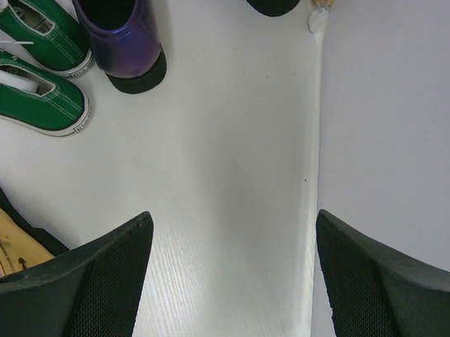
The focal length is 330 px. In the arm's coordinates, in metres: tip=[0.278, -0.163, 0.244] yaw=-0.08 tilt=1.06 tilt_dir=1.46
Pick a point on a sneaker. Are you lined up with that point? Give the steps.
Sneaker: pixel (20, 10)
Where the gripper would land if it went straight down: (223, 228)
Error right in the image ≈ -0.221 m
Error up in the image ≈ 0.233 m
Image right, in the arm's axes = (cos(yaw), sin(yaw)) = (cos(-0.08), sin(-0.08)) = (0.997, -0.080)
Image up, in the arm's axes = (-sin(yaw), cos(yaw)) = (0.080, 0.997)
Move = error right · image right + error up · image up = -0.221 · (0.997, -0.080) + 0.233 · (0.080, 0.997) = (-0.202, 0.250) m
Goal = tip + move = (0.278, -0.163) + (-0.202, 0.250) = (0.076, 0.087) m
Length of the move = √((-0.202)² + 0.250²) = 0.321 m
Lined up (within 0.02 m)? 0.321 ≥ 0.02, so no
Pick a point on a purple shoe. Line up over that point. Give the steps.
Purple shoe: pixel (113, 10)
Where the gripper would land if it went straight down: (223, 228)
Error right in the image ≈ -0.110 m
Error up in the image ≈ 0.210 m
Image right, in the arm's axes = (cos(yaw), sin(yaw)) = (cos(-0.08), sin(-0.08)) = (0.997, -0.080)
Image up, in the arm's axes = (-sin(yaw), cos(yaw)) = (0.080, 0.997)
Move = error right · image right + error up · image up = -0.110 · (0.997, -0.080) + 0.210 · (0.080, 0.997) = (-0.093, 0.218) m
Goal = tip + move = (0.278, -0.163) + (-0.093, 0.218) = (0.185, 0.055) m
Length of the move = √((-0.093)² + 0.218²) = 0.237 m
Already lined up (within 0.02 m)? 0.237 ≥ 0.02, so no
